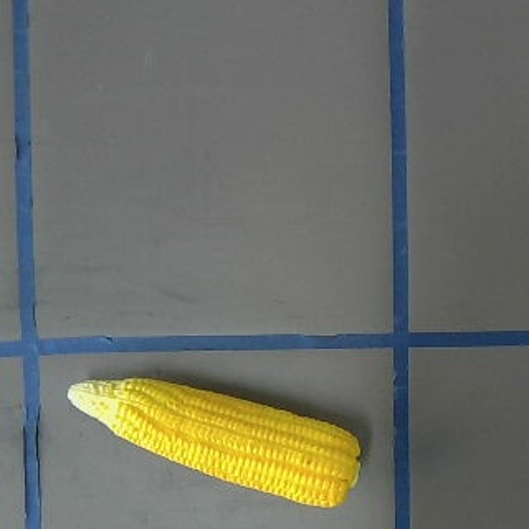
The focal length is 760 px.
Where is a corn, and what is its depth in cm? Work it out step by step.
Pixel: (301, 460)
Edges: (69, 394), (357, 475)
Size in pixels = sqrt((357 - 69)^2 + (475 - 394)^2) = 299 px
Real size ≈ 18.4 cm
Depth = focal length * real size / size in pixels = 760 * 18.4 / 299 = 46.8 cm
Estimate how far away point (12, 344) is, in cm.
49.3
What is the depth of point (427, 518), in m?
0.502
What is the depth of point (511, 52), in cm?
49.2
